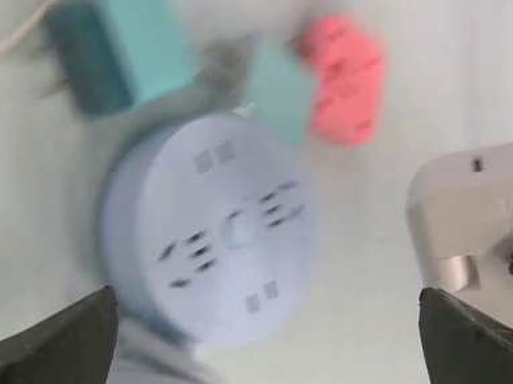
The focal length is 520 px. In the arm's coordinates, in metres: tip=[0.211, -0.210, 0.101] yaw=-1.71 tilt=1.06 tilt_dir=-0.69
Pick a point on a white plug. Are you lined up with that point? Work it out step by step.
White plug: pixel (479, 202)
Spot straight below the gripper: (152, 282)
Error right in the image ~ 0.035 m
Error up in the image ~ 0.028 m
Image right, in the arm's axes = (cos(yaw), sin(yaw)) = (cos(-1.71), sin(-1.71)) = (-0.139, -0.990)
Image up, in the arm's axes = (-sin(yaw), cos(yaw)) = (0.990, -0.139)
Move = error right * image right + error up * image up = 0.035 * (-0.139, -0.990) + 0.028 * (0.990, -0.139) = (0.023, -0.039) m
Target = tip + move = (0.211, -0.210) + (0.023, -0.039) = (0.234, -0.249) m
Length of the move = sqrt(0.023**2 + (-0.039)**2) = 0.045 m
Lined up (within 0.02 m)? 0.045 >= 0.02, so no
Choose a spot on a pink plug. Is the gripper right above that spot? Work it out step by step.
Pink plug: pixel (345, 59)
Spot straight below the gripper: (152, 282)
Error right in the image ~ 0.133 m
Error up in the image ~ 0.113 m
Image right, in the arm's axes = (cos(yaw), sin(yaw)) = (cos(-1.71), sin(-1.71)) = (-0.139, -0.990)
Image up, in the arm's axes = (-sin(yaw), cos(yaw)) = (0.990, -0.139)
Move = error right * image right + error up * image up = 0.133 * (-0.139, -0.990) + 0.113 * (0.990, -0.139) = (0.093, -0.147) m
Target = tip + move = (0.211, -0.210) + (0.093, -0.147) = (0.304, -0.357) m
Length of the move = sqrt(0.093**2 + (-0.147)**2) = 0.174 m
Lined up (within 0.02 m)? 0.174 >= 0.02, so no
